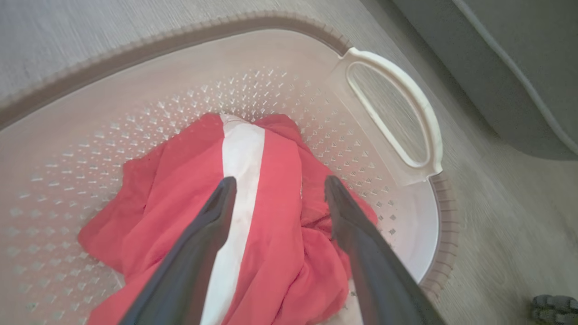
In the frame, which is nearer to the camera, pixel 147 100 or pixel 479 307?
pixel 147 100

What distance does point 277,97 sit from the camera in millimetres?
235

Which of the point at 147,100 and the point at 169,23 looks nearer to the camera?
the point at 147,100

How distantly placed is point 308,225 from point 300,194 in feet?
0.120

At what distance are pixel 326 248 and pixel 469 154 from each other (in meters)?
0.384

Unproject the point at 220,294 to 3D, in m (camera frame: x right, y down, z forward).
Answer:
(-0.046, 0.097, 0.152)

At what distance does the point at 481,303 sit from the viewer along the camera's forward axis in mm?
322

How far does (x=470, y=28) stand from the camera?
29.0 centimetres

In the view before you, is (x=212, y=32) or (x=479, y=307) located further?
(x=479, y=307)

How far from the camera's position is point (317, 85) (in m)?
0.204

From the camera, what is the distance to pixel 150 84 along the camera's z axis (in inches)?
6.31

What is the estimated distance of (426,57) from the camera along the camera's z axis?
0.407 metres

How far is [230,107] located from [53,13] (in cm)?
31.8

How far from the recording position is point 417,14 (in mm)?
345

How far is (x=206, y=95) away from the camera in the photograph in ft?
0.663

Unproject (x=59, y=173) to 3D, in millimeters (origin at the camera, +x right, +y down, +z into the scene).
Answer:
(-171, 13, 160)

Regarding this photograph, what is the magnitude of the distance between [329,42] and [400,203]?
143mm

